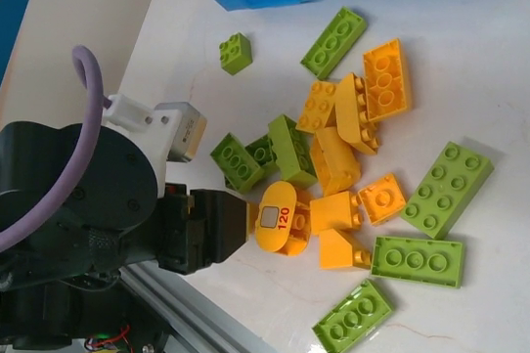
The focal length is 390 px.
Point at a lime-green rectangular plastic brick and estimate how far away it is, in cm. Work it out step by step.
Pixel: (364, 308)
Edge pixels: (338, 305), (366, 335)
Size in pixels = √((366 − 338)² + (335 − 305)²) = 41 px
Physical size ≈ 3.4 cm
Distance from the camera = focal length × physical size / size in pixels = 390 × 3.4 / 41 = 32.3 cm
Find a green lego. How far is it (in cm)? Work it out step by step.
Pixel: (460, 171)
Edge pixels: (419, 228), (473, 152)
Size in pixels = √((473 − 419)² + (228 − 152)²) = 93 px
Physical size ≈ 6.2 cm
Distance from the camera = focal length × physical size / size in pixels = 390 × 6.2 / 93 = 26.0 cm
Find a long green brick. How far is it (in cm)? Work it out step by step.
Pixel: (289, 149)
Edge pixels: (280, 116), (302, 188)
Size in pixels = √((302 − 280)² + (188 − 116)²) = 75 px
Physical size ≈ 6.9 cm
Distance from the camera = focal length × physical size / size in pixels = 390 × 6.9 / 75 = 35.9 cm
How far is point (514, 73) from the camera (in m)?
0.269
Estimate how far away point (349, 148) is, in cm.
31.7
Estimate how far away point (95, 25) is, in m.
0.638
